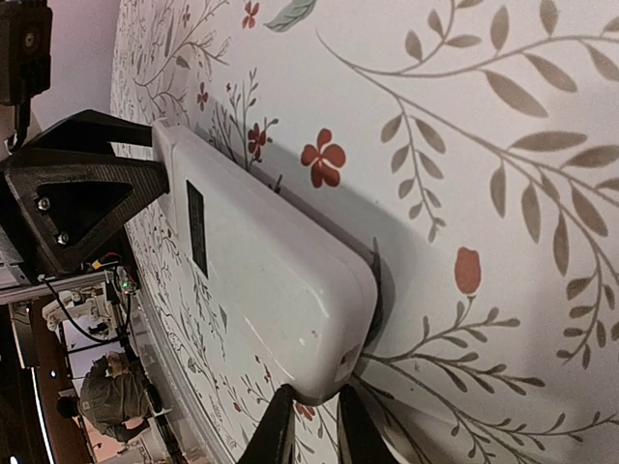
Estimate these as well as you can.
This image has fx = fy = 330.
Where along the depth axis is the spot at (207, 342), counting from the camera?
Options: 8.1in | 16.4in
8.1in
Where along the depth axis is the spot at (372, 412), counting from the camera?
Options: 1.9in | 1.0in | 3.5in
3.5in
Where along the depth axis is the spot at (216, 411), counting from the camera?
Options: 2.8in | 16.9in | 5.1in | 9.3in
9.3in
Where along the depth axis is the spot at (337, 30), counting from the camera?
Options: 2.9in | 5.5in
2.9in
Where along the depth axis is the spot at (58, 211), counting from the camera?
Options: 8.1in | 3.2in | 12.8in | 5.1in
5.1in
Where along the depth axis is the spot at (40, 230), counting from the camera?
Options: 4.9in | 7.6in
4.9in
